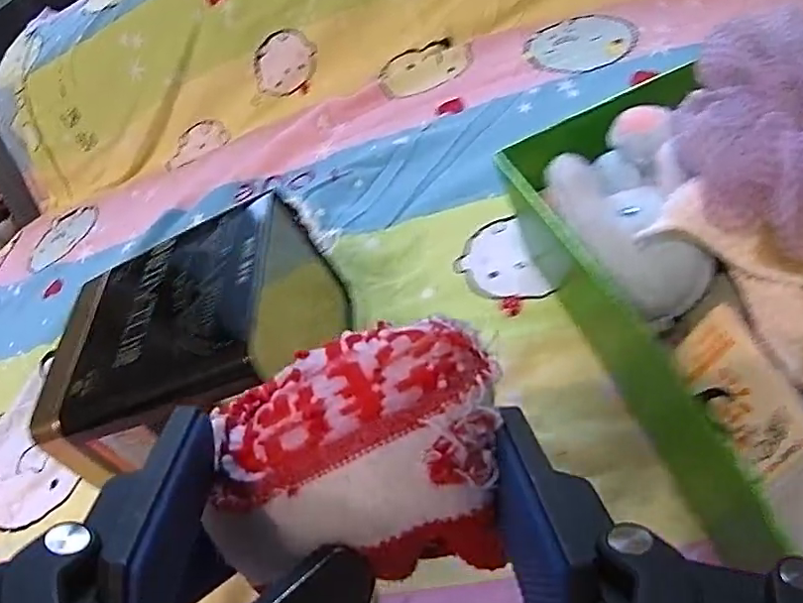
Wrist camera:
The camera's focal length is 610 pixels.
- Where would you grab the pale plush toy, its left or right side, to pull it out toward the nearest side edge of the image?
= right
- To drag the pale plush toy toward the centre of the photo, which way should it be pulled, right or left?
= left
